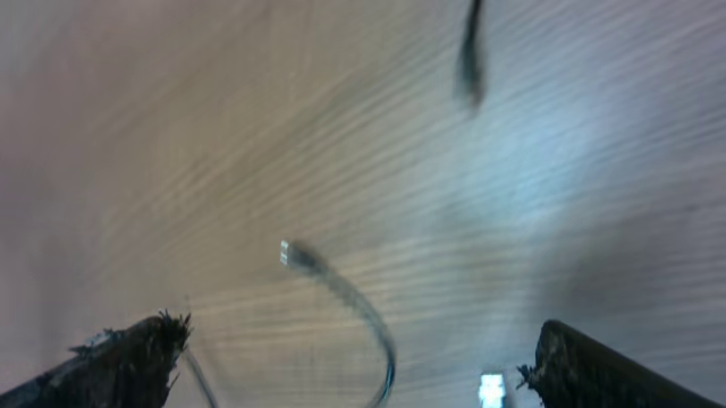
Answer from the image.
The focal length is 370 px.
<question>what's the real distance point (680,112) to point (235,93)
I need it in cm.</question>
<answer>As the crow flies, point (680,112) to point (235,93) is 29.1 cm.</answer>
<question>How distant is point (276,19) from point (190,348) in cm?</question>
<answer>Taking depth into account, point (190,348) and point (276,19) are 29.6 cm apart.</answer>
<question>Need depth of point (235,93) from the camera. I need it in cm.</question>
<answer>As far as I can tell, point (235,93) is 30.5 cm from the camera.</answer>
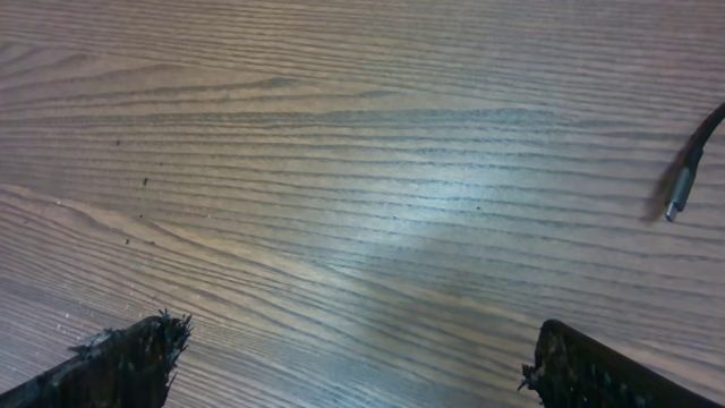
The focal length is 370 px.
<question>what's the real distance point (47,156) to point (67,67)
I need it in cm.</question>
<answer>As the crow flies, point (47,156) to point (67,67) is 7.6 cm.</answer>
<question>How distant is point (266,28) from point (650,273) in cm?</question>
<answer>Taking depth into account, point (650,273) and point (266,28) are 28.8 cm apart.</answer>
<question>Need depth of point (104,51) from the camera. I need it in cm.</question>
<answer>As far as I can tell, point (104,51) is 29.6 cm from the camera.</answer>
